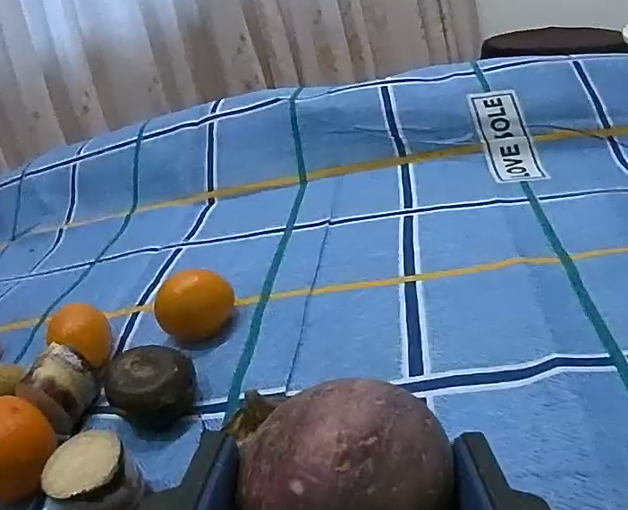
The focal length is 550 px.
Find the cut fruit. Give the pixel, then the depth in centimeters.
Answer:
(93, 480), 15.5 centimeters

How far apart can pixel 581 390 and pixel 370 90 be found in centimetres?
31.0

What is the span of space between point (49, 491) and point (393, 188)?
0.285 m

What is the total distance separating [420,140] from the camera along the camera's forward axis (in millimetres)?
397

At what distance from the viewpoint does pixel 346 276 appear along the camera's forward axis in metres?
0.283

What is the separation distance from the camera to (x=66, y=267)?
1.318 ft

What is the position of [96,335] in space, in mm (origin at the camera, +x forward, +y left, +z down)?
(257, 109, 39)

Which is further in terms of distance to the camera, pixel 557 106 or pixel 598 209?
pixel 557 106

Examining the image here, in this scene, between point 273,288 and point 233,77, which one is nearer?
point 273,288

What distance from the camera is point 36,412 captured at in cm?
20.1

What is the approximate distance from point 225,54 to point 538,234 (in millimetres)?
1336

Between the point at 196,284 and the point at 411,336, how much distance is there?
0.105 meters

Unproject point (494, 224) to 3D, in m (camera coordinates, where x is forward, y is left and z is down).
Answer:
(0.295, -0.100, -0.018)

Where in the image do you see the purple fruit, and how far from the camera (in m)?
(345, 488), 0.092 m

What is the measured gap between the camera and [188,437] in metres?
0.206

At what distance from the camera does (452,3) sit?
86.02 inches

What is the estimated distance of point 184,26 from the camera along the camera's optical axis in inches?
54.33

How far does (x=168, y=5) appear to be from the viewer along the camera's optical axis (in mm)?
1323

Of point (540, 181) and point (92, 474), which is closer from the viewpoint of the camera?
point (92, 474)
